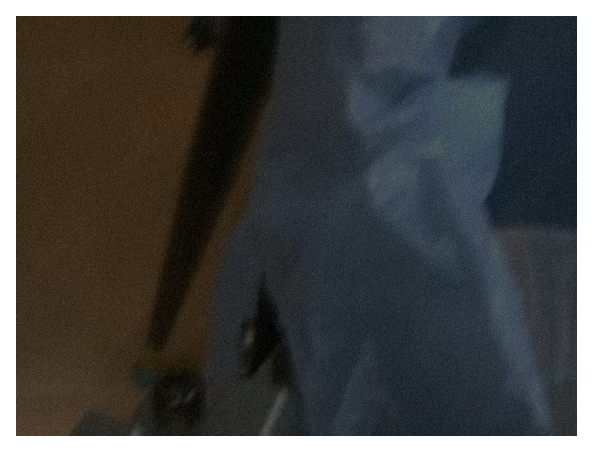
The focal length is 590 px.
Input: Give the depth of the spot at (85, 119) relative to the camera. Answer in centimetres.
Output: 90.1
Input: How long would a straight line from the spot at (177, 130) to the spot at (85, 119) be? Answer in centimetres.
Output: 13.9
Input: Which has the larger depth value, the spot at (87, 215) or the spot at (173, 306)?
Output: spot at (87, 215)
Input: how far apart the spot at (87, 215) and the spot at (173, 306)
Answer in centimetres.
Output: 27.7
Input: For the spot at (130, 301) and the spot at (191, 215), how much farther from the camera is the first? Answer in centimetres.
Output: 30.2
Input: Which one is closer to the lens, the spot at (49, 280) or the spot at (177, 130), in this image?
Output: spot at (49, 280)
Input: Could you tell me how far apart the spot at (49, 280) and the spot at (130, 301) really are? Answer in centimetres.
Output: 11.1
